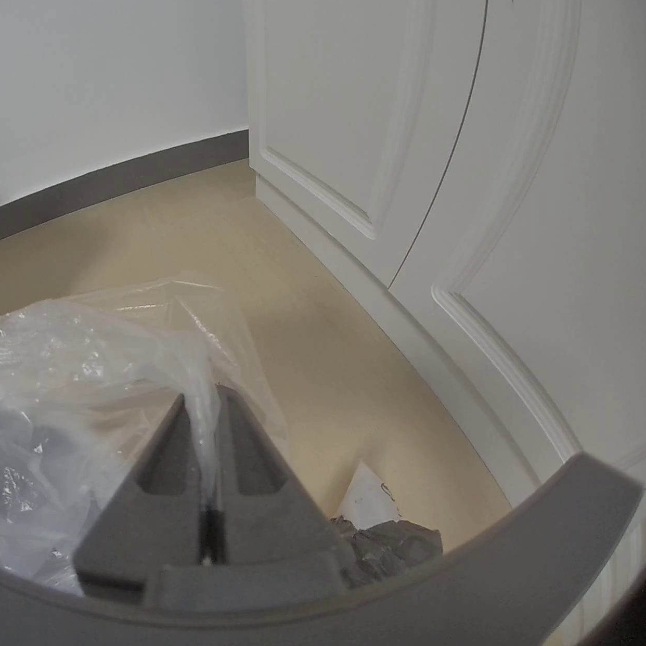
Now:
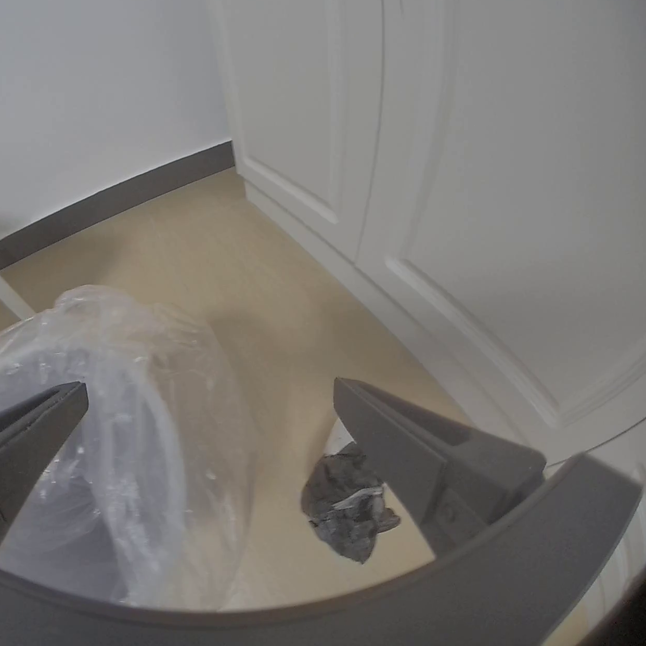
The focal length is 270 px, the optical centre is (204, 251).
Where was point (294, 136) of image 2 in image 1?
[334, 129]
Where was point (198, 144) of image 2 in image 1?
[206, 130]
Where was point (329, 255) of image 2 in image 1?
[353, 273]
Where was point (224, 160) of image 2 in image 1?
[237, 151]
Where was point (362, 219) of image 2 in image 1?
[411, 240]
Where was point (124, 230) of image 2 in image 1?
[114, 218]
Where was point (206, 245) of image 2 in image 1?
[208, 246]
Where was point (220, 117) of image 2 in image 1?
[234, 103]
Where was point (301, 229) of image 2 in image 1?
[321, 239]
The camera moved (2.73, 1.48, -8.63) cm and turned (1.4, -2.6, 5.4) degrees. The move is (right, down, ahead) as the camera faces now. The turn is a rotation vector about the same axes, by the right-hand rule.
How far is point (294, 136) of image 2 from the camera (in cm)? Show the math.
Match in image 1: (334, 129)
Lens distortion: too large to triangulate
Depth by eye ≈ 40.0 cm
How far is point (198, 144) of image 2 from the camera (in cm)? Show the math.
Match in image 1: (206, 130)
Lens distortion: too large to triangulate
Depth by eye ≈ 80.0 cm
